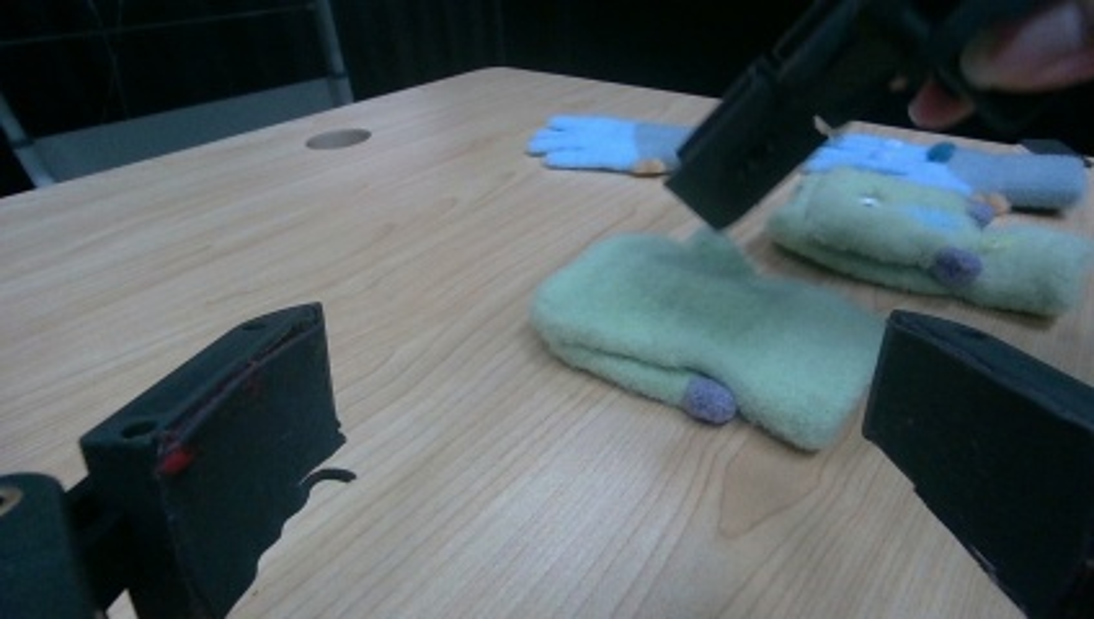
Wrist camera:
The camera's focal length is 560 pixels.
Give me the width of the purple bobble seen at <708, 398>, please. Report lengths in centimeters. 1.6 cm
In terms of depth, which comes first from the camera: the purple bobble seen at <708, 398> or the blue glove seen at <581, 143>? the purple bobble
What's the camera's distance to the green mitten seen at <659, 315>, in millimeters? 187 mm
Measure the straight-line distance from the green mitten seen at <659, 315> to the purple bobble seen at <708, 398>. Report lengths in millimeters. 32 mm
